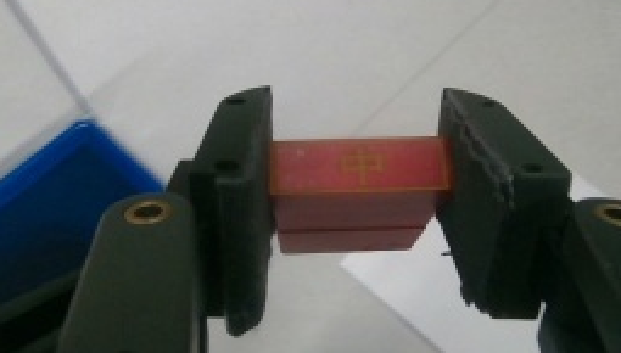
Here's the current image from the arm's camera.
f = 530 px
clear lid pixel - no clear lid visible
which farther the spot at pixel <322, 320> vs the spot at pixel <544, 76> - the spot at pixel <544, 76>
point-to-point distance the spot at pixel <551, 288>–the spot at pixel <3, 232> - 18.3 centimetres
